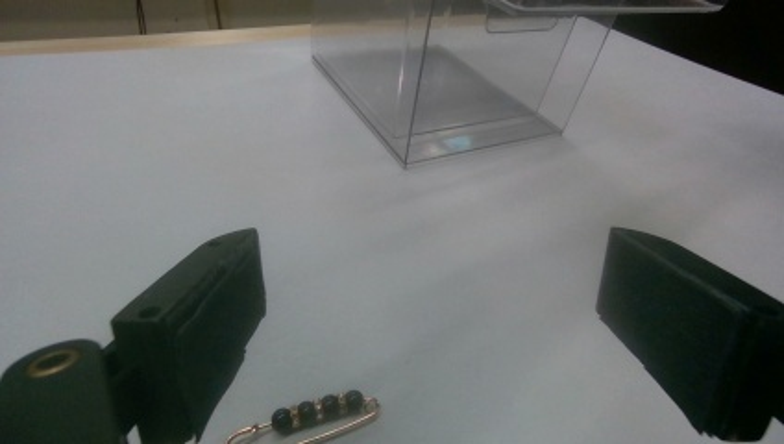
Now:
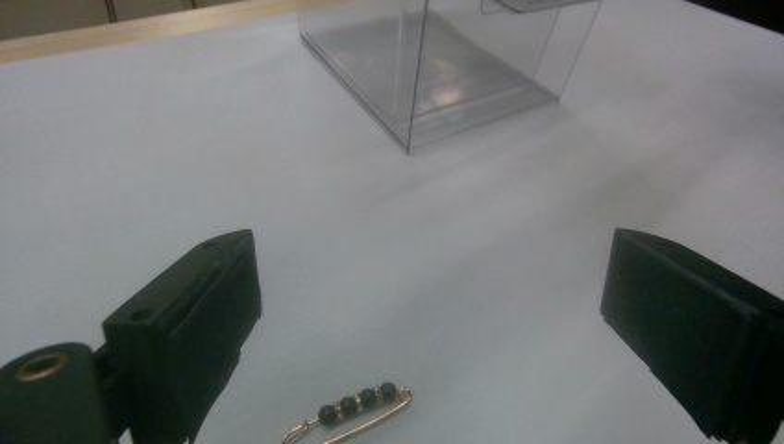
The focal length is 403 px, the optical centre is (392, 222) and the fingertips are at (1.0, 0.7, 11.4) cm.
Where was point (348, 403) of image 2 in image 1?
[306, 408]
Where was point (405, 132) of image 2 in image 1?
[404, 148]
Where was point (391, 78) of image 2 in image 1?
[393, 97]
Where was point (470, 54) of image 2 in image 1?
[475, 85]
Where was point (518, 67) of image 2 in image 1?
[523, 100]
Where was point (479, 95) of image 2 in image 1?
[482, 121]
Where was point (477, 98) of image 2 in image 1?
[480, 124]
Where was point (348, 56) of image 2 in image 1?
[356, 78]
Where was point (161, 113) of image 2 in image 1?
[164, 111]
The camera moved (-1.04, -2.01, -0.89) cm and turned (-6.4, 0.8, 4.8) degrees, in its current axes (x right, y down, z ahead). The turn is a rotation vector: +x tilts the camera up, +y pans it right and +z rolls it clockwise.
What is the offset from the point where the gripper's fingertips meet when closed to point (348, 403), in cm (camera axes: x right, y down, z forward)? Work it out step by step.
Same point in image 1: (306, 408)
Lens distortion: small
Corrected for the turn = (306, 408) rotated by (6.4, -0.8, -4.8) degrees = (317, 363)
Disparity in y = 363 - 403 = -40 px
Pixels from centre = 363 - 222 = 141 px
Depth = (focal length * move down - pixels from centre * move ahead) / disparity = (403 * (-2.01) - 141 * (-0.89)) / (-40) = (-810.03 - (-125.49)) / (-40) = -684.54 / (-40) = 17.1 cm
Right of the camera = (x - centre x) * depth / focal length = (348 - 392) * 17.1 / 403 = -1.9 cm
Down from the camera = (y - centre y) * depth / focal length = (403 - 222) * 17.1 / 403 = 7.7 cm
From the fingertips = (right, down, depth) - fingertips = (-1.9, 7.7, 17.1) - (1.0, 0.7, 11.4) = (-2.9, 7.0, 5.7) cm
Would the fingertips close on that exact spot? no
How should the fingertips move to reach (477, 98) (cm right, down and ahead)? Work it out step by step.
Same point in image 1: (480, 124)
Lens distortion: small
Corrected for the turn = (480, 124) rotated by (6.4, -0.8, -4.8) degrees = (466, 68)
Disparity in y = 68 - 98 = -30 px
Pixels from centre = 68 - 222 = -154 px
Depth = (focal length * move down - pixels from centre * move ahead) / disparity = (403 * (-2.01) - (-154) * (-0.89)) / (-30) = (-810.03 - 137.06) / (-30) = -947.09 / (-30) = 31.6 cm
Right of the camera = (x - centre x) * depth / focal length = (477 - 392) * 31.6 / 403 = 6.7 cm
Down from the camera = (y - centre y) * depth / focal length = (98 - 222) * 31.6 / 403 = -9.7 cm
From the fingertips = (right, down, depth) - fingertips = (6.7, -9.7, 31.6) - (1.0, 0.7, 11.4) = (5.7, -10.4, 20.2) cm
Would the fingertips close on that exact spot? no
